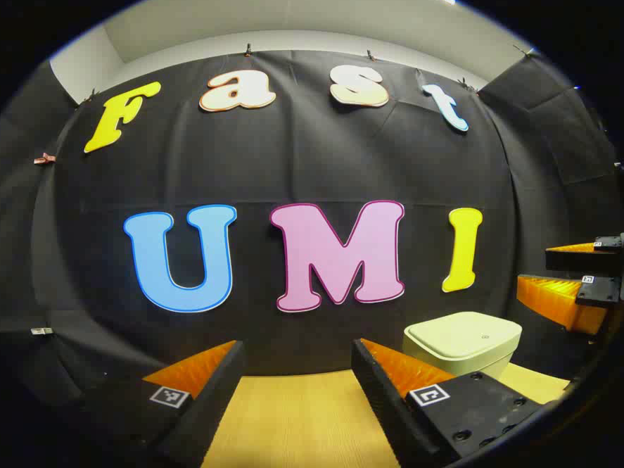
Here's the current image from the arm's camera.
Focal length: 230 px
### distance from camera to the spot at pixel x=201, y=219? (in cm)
49.9

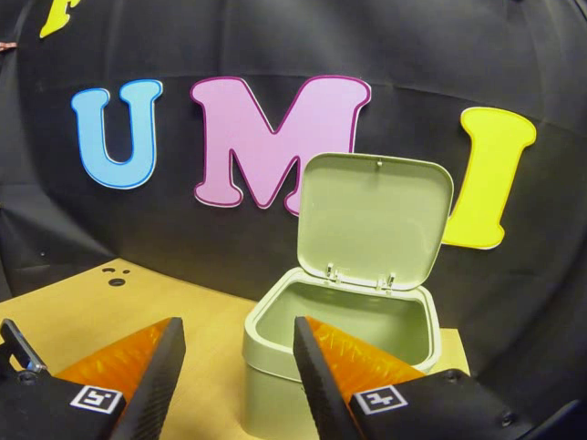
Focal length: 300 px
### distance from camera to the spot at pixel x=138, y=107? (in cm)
52.2

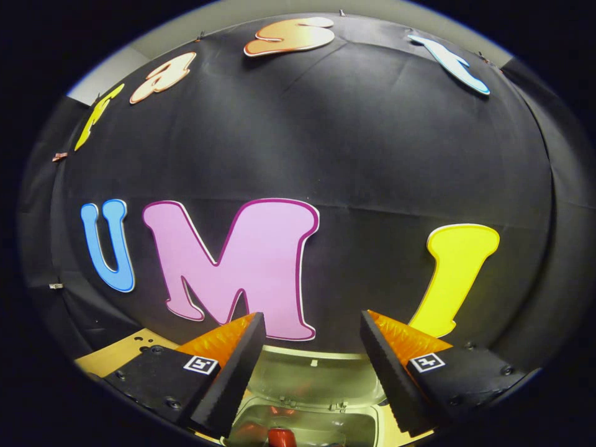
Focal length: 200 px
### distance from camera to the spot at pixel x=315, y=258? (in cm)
27.4

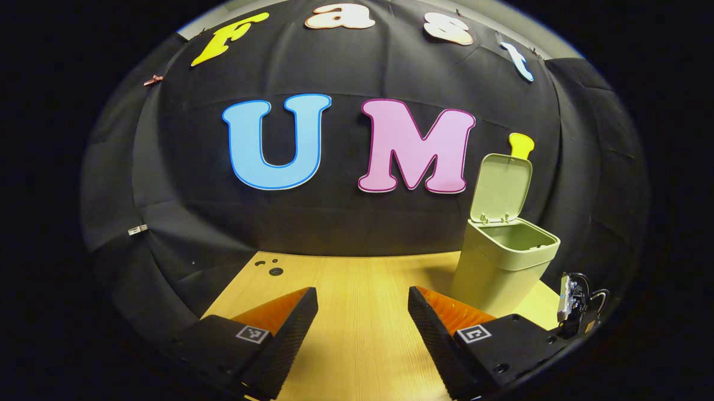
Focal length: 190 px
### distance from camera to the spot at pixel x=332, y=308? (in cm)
43.1

